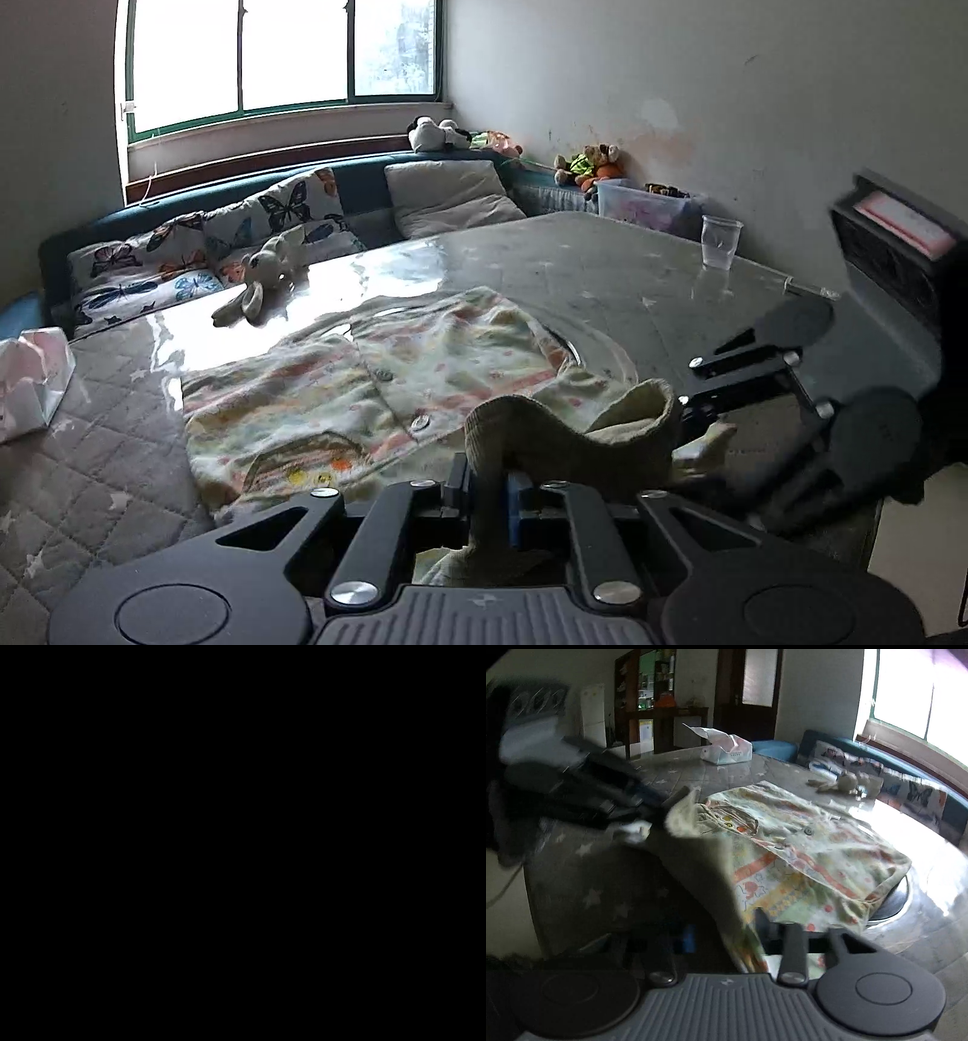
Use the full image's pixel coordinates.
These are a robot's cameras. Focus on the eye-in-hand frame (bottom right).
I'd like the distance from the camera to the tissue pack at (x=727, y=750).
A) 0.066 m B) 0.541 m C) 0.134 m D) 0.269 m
B)
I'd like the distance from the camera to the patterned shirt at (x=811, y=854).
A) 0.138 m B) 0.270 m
B)
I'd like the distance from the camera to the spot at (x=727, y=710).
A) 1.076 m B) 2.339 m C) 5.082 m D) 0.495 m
B)
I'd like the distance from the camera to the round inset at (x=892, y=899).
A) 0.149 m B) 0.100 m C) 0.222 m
C)
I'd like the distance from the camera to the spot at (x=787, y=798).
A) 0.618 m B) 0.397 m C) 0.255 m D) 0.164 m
B)
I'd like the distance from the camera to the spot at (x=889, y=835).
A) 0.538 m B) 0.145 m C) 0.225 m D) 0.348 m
D)
